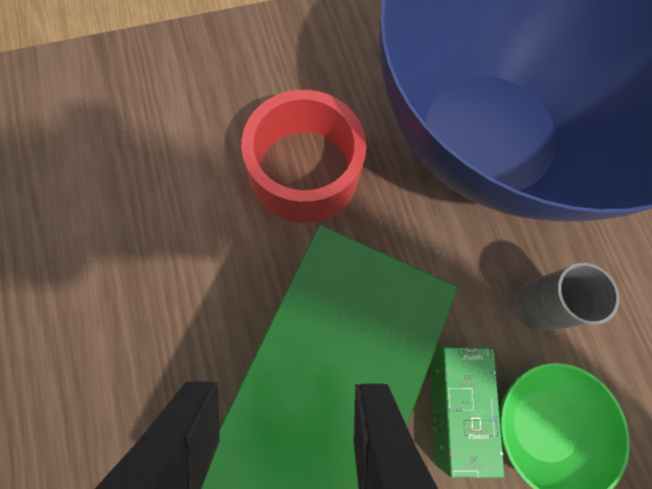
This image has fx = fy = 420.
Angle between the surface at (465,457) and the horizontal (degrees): 0°
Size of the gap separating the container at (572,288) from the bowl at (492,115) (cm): 3.0 centimeters
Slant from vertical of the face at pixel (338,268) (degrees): 90°
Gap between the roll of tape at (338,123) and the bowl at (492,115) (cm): 2.7 centimeters
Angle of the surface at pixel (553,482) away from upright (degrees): 43°
